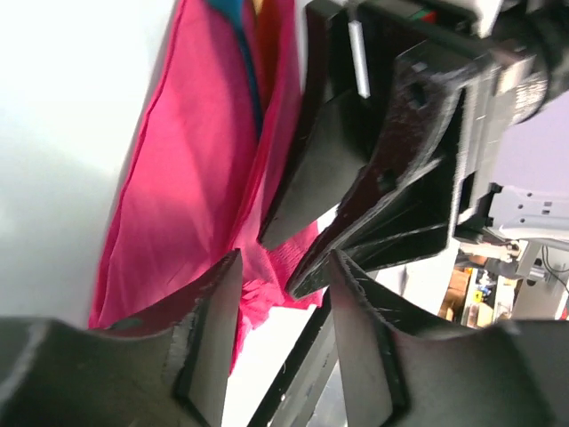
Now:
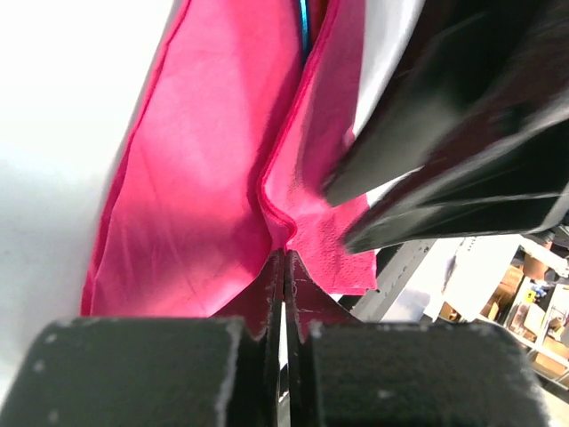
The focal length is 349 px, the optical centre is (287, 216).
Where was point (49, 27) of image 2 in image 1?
[60, 113]
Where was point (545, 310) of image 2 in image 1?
[492, 308]
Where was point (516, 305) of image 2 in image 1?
[467, 307]
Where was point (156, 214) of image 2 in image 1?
[145, 258]
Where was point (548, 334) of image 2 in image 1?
hidden
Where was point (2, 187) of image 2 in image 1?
[20, 248]
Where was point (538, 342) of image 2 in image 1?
hidden
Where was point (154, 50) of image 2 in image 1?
[138, 120]
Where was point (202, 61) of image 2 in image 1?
[176, 125]
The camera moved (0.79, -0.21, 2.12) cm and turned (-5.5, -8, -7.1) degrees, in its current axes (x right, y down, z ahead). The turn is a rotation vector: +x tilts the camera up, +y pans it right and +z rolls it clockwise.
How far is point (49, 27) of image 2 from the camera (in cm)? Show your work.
Same point in image 1: (60, 113)
Lens distortion: small
Corrected for the turn = (60, 113) rotated by (5.5, 8, 7.1) degrees = (133, 61)
Parallax in x = 133 − 49 = 84 px
Pixels from centre = 133 − 287 = -154 px
Depth = (focal length × move right − pixels from centre × move ahead) / parallax = (349 × 0.79 − (-154) × 2.12) / 84 = (275.71 − (-326.48)) / 84 = 602.19 / 84 = 7.2 cm
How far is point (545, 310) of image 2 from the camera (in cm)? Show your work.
Same point in image 1: (492, 308)
Lens distortion: small
Corrected for the turn = (492, 308) rotated by (5.5, 8, 7.1) degrees = (545, 309)
Parallax in y = 309 − 310 = -1 px, too small to triangulate
Depth by eye ≈ 373.6 cm
